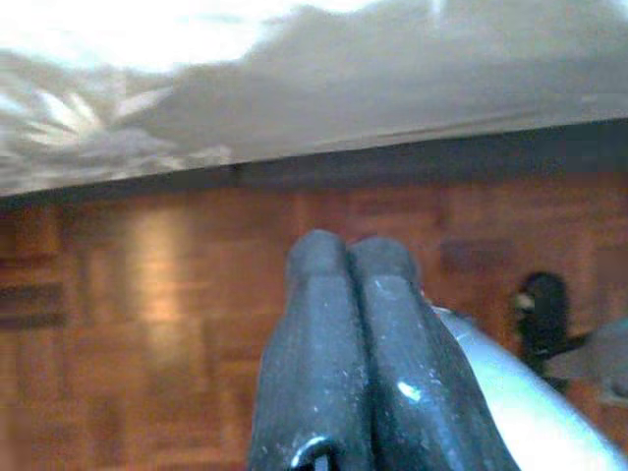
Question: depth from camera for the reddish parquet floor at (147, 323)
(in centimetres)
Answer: 71.9

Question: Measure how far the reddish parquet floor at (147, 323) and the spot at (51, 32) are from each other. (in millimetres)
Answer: 562

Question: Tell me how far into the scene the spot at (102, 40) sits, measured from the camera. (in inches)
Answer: 10.2

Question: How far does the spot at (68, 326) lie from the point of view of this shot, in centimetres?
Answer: 73.4

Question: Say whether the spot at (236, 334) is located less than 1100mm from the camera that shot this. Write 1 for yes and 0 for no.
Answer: 1

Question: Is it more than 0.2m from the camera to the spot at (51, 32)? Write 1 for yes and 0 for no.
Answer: 1

